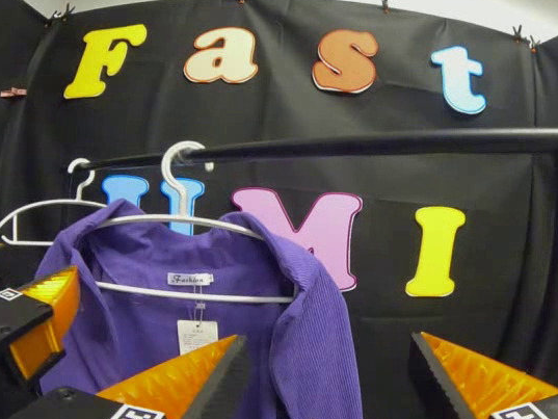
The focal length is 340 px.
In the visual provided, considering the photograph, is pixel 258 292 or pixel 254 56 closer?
pixel 258 292

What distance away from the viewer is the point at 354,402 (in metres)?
0.384

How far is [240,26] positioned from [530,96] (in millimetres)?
1108

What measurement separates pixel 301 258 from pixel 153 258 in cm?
18.6

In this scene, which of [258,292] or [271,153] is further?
[258,292]

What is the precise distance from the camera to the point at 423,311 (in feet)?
2.942

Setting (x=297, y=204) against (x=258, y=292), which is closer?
(x=258, y=292)

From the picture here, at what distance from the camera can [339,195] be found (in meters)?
0.911

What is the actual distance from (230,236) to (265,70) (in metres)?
0.745

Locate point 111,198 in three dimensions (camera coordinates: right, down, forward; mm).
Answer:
(-495, -31, 892)

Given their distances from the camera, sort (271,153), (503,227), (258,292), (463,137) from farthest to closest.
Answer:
1. (503,227)
2. (258,292)
3. (271,153)
4. (463,137)

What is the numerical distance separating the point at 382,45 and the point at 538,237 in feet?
2.978

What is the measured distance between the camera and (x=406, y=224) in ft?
2.976

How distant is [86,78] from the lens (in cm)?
90.6

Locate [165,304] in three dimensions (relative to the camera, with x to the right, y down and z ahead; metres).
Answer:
(-0.140, 0.130, 0.374)

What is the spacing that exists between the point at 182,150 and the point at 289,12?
0.892 metres

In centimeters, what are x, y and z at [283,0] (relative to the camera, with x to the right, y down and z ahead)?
(-1.7, -81.4, 94.3)

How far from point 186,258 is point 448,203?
2.646 ft

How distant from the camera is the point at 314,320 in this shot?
0.368 m

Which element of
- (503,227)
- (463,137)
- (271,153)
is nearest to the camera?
(463,137)

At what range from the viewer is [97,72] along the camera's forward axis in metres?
0.907

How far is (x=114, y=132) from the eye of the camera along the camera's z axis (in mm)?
909

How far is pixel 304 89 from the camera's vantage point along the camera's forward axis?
93.5cm
